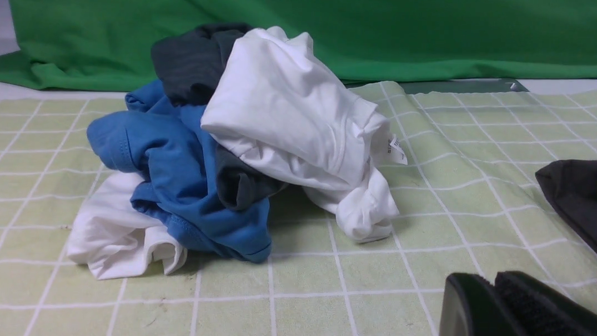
> What's the depth to the spot at <455, 310>? Measure in inches.
The depth of the spot at <455, 310> is 4.1 inches.
> Which is at a greater distance from the camera, the spot at <511, 119> or the spot at <367, 176>?
As for the spot at <511, 119> and the spot at <367, 176>, the farther away is the spot at <511, 119>.
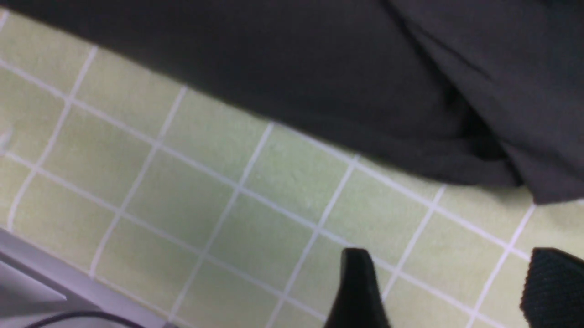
> What's the depth to the spot at <367, 67>? Measure in inches.
The depth of the spot at <367, 67> is 8.8 inches.
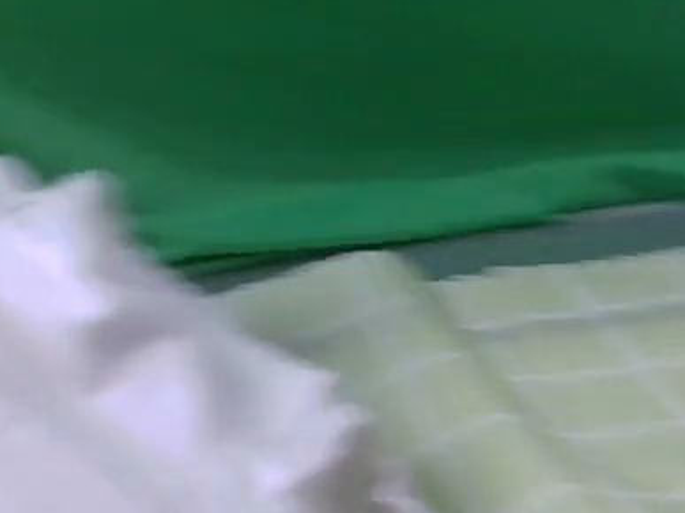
> What's the depth to the spot at <480, 436>? Measure in inches.
The depth of the spot at <480, 436> is 20.7 inches.
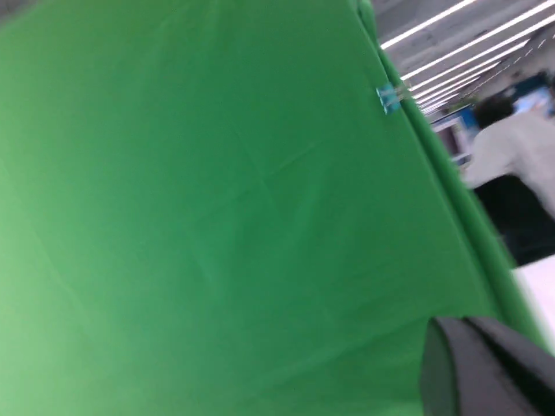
> What's the depth to the spot at <330, 272>? Measure in inches.
The depth of the spot at <330, 272> is 20.7 inches.
